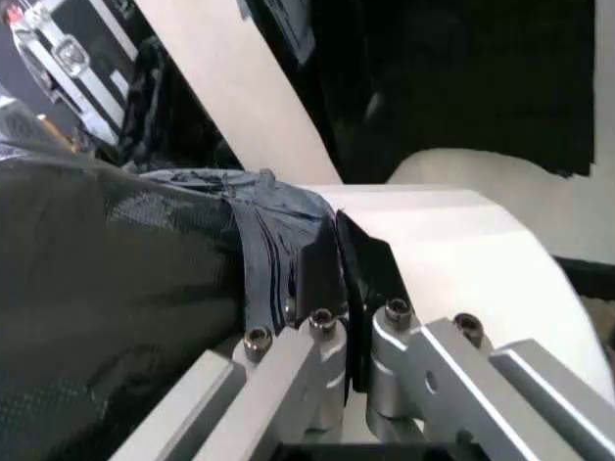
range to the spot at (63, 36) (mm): 1085
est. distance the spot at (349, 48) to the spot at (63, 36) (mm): 1205
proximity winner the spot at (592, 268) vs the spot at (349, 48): spot at (349, 48)
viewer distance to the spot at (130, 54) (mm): 1236
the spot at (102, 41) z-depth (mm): 1167
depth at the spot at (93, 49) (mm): 1148
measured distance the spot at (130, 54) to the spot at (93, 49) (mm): 127
